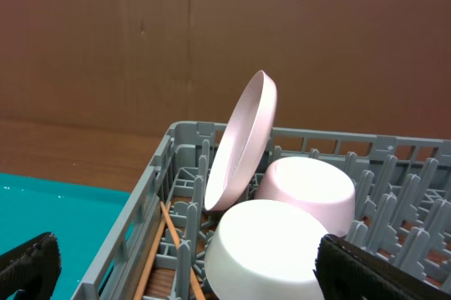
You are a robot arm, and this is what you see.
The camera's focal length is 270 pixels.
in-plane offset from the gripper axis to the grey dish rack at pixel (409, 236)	8.0 inches right, 4.1 inches down
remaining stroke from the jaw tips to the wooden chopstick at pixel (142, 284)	4.4 inches
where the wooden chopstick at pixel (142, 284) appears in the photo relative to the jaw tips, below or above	below
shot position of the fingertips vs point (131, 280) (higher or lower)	higher
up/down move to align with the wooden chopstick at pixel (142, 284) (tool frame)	6.2 inches down
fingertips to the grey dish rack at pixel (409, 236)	10.1 inches
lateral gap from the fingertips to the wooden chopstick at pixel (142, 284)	1.7 inches left
